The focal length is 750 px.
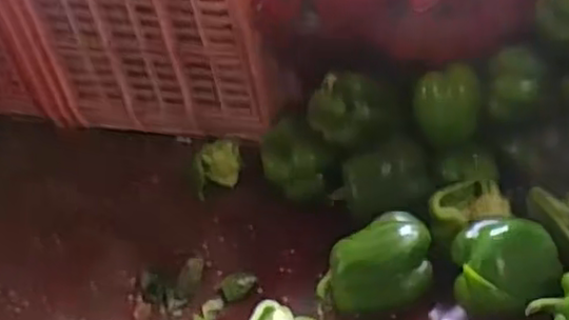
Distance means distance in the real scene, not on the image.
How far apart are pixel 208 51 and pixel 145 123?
0.140 m

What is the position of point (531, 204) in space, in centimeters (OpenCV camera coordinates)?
(22.8, 4.1, 66.9)

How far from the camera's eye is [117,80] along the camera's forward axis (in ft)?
3.013

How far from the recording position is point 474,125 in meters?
0.734

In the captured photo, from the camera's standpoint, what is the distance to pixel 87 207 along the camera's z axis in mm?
867

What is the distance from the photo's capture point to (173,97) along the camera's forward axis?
2.959ft

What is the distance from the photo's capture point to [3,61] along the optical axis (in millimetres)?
1011

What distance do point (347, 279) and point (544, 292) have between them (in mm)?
164

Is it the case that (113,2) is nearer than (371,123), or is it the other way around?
(371,123)

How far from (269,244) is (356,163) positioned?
123 mm

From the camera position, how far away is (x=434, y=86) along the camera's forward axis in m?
0.733

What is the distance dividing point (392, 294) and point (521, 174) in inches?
9.05

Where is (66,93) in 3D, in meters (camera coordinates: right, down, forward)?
(-0.260, -0.079, 0.958)

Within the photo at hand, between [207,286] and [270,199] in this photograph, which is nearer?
[207,286]

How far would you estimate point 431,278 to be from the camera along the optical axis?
639 millimetres

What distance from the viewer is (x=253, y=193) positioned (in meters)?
0.830

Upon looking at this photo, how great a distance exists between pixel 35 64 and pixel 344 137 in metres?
0.413

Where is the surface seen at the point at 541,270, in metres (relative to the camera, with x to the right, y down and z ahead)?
(0.207, 0.088, 0.581)

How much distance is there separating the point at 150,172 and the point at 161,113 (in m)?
0.072

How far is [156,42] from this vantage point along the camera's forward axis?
870mm

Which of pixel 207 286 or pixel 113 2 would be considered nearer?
pixel 207 286
